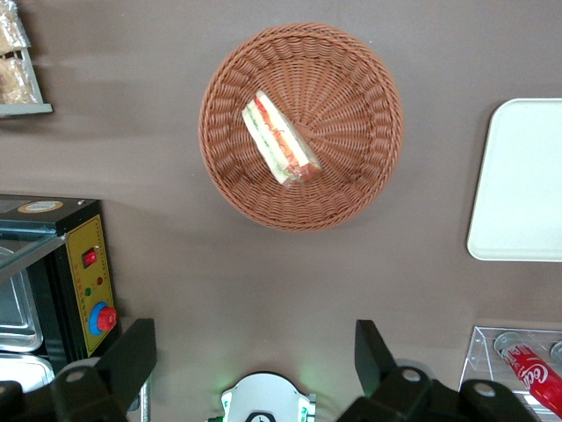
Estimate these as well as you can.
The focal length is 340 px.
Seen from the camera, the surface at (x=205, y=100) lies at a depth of 48.1 cm.
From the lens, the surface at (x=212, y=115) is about 49.7 cm away.
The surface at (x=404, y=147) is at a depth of 54.0 cm.
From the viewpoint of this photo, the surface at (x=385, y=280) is 62.3 cm away.
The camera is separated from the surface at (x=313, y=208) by 55.3 cm.
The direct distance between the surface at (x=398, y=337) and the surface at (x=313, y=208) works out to 32.4 cm.
